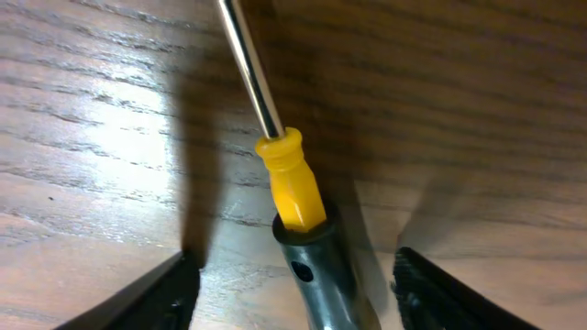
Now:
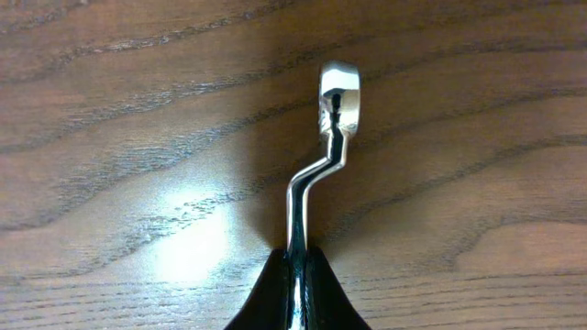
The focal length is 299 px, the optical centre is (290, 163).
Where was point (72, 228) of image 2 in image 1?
out of view
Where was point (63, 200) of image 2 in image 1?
out of view
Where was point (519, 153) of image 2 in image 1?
out of view
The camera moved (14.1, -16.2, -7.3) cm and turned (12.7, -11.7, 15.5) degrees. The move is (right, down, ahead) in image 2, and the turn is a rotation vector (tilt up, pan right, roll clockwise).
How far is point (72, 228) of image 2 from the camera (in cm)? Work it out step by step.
Same point in image 1: out of view, so can't triangulate
Depth ≈ 9.5 cm
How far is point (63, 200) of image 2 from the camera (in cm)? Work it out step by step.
Same point in image 1: out of view, so can't triangulate
Depth ≈ 9.2 cm
